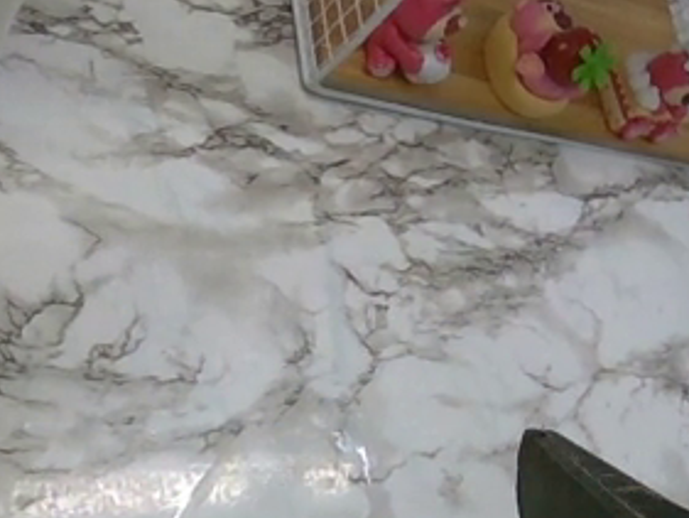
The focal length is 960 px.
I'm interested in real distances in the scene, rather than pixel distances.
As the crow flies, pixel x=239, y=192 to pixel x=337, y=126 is 0.073 meters.
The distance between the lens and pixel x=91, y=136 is 0.405 meters.
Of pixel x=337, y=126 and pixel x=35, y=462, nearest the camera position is pixel x=35, y=462.
